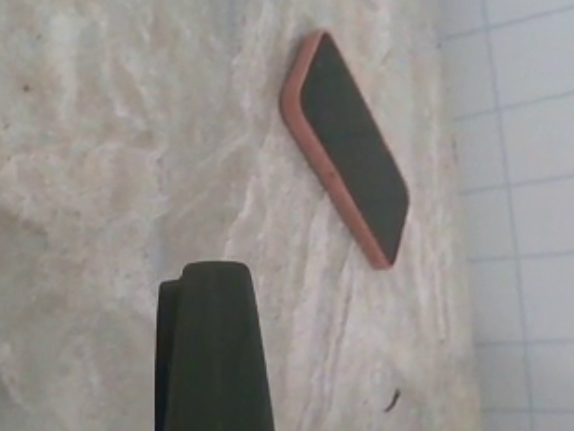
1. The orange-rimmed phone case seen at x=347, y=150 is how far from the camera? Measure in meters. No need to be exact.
0.45 m.
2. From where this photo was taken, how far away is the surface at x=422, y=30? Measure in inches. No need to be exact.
25 in.
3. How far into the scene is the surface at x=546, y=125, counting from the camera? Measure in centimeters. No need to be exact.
70 cm.
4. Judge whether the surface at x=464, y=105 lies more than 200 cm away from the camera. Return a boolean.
False
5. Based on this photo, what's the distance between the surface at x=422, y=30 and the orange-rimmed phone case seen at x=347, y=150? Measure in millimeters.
222 mm.
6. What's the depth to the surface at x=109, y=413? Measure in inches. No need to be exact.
11 in.
